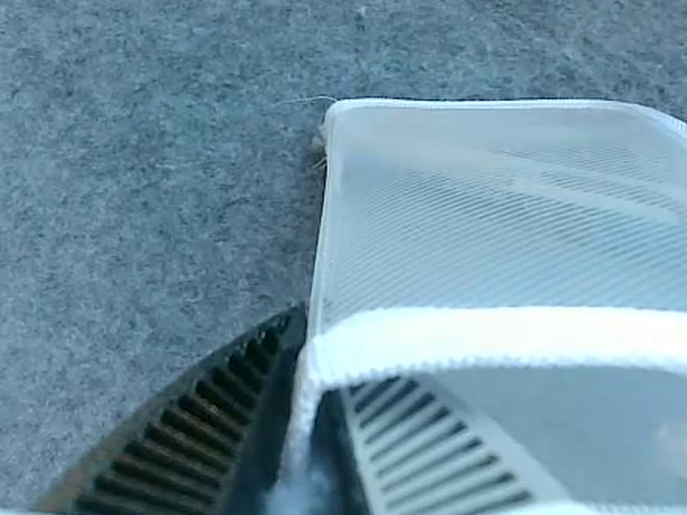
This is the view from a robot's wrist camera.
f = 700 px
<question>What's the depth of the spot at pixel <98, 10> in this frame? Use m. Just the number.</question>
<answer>0.319</answer>
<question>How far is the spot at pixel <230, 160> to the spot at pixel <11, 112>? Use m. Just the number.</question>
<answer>0.105</answer>
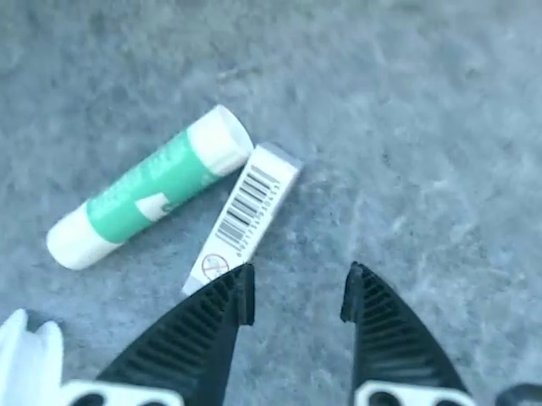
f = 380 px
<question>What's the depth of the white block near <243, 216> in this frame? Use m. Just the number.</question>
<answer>0.124</answer>
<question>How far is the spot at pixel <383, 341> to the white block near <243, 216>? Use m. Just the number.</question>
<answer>0.057</answer>
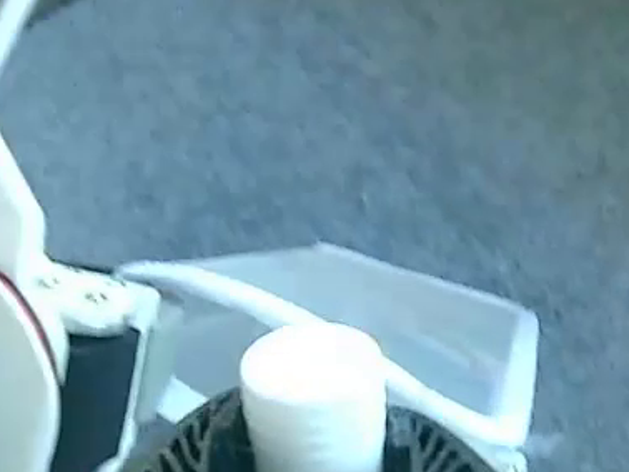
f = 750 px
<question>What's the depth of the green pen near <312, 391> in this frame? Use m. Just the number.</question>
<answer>0.102</answer>
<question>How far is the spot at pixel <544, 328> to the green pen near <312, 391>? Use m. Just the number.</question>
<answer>0.293</answer>
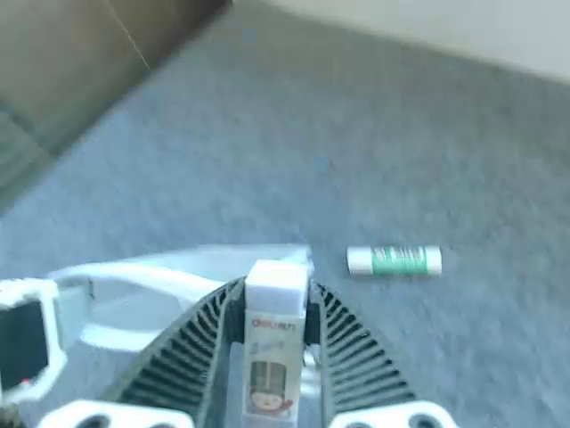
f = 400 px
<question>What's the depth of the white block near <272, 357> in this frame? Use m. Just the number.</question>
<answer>0.120</answer>
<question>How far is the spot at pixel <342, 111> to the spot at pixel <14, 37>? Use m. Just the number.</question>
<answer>0.446</answer>
